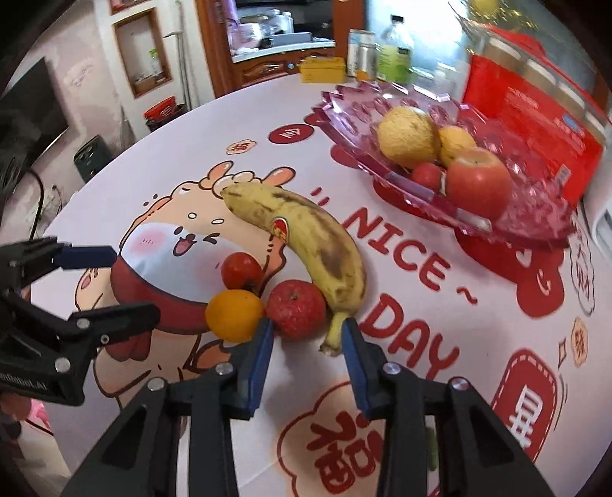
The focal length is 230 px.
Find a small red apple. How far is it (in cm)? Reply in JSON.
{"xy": [295, 310], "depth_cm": 11.8}
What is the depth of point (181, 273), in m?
0.162
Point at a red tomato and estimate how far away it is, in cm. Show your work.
Position in the image: (241, 270)
Edges: (220, 269), (263, 272)
Span in pixels = sqrt((263 - 220)^2 + (272 - 269)^2) = 43 px
Real span ≈ 2.7 cm
Distance = focal length * real span / span in pixels = 230 * 2.7 / 43 = 14.4 cm
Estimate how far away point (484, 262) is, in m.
0.156
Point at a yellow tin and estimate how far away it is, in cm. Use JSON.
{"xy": [321, 71], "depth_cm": 38.6}
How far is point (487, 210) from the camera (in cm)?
13.8
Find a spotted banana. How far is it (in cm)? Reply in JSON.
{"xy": [306, 237], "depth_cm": 13.7}
